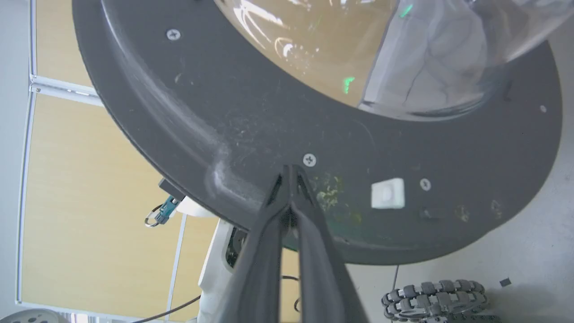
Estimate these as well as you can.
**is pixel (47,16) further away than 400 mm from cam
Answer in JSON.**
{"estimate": true}

